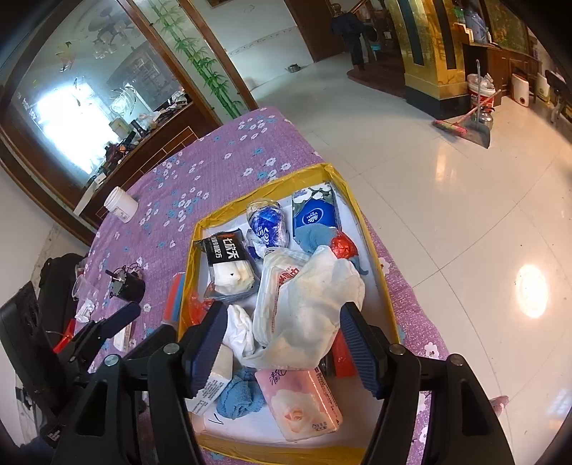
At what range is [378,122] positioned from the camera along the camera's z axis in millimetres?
1547

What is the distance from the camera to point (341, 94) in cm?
208.5

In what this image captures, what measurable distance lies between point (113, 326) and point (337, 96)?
2806 mm

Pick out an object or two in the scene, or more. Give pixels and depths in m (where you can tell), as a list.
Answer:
- white cloth [315,300]: 0.169 m
- clear wrapper [275,282]

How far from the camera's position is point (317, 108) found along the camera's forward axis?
6.751 ft

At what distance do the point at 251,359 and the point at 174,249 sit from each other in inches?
11.93

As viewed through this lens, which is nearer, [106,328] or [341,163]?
[106,328]

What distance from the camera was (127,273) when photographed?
35.6 cm

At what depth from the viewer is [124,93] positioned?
2.24 meters

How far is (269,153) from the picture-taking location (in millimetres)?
429

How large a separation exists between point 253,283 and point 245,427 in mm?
171

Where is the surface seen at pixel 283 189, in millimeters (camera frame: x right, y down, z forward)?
(2, -79, 297)

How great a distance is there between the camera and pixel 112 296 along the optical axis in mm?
335

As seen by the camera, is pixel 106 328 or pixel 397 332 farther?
pixel 106 328

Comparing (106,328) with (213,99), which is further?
(213,99)

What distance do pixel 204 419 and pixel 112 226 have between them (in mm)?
780

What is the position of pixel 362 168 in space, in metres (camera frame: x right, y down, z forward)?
(0.541, -0.532, 1.353)

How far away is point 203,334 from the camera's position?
85 millimetres
